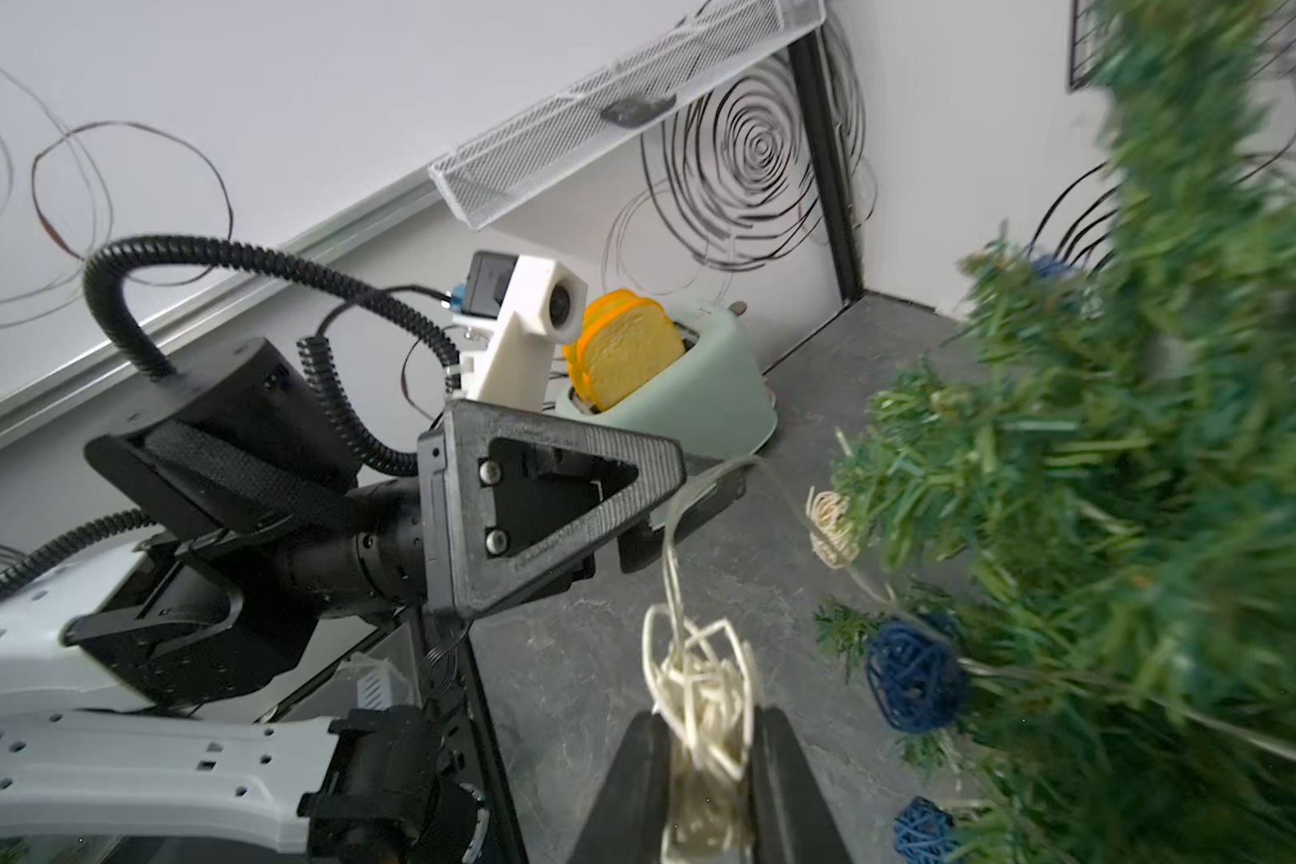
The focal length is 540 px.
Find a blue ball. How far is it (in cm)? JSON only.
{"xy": [916, 676], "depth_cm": 15.5}
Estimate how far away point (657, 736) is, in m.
0.084
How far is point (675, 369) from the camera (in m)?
0.556
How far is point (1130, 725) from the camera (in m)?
0.138
